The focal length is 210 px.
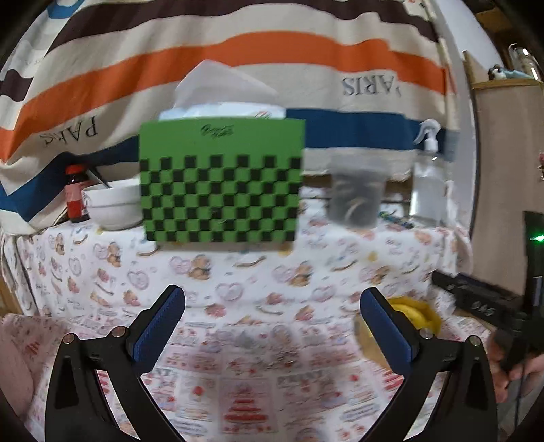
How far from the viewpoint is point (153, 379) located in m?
0.158

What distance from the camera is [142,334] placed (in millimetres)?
62

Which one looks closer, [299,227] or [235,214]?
[235,214]

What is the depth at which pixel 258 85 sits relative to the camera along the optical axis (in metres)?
0.210

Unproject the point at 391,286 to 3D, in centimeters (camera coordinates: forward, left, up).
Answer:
(30.5, -20.6, -10.2)

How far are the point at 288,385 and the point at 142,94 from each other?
44.0cm

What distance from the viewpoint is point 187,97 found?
0.216m

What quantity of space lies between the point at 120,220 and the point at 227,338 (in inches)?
8.39

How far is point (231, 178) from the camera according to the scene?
200 millimetres

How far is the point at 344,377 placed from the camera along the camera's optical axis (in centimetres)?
18.6

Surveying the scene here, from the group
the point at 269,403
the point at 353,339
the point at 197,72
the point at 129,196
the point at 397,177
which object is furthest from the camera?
the point at 397,177

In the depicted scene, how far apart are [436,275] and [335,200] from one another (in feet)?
0.593

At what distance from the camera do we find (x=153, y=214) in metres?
0.200

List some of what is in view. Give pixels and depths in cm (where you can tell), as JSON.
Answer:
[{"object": "small chain", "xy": [282, 356]}, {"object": "white bowl", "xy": [114, 204], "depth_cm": 20.3}, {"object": "green checkered tissue box", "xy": [221, 184], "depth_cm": 20.1}]

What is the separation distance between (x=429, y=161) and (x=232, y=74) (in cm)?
36.5

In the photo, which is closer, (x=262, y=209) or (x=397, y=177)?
(x=262, y=209)

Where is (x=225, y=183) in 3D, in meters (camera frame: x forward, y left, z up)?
(0.201, 0.045, 0.043)

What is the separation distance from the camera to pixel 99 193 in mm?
189
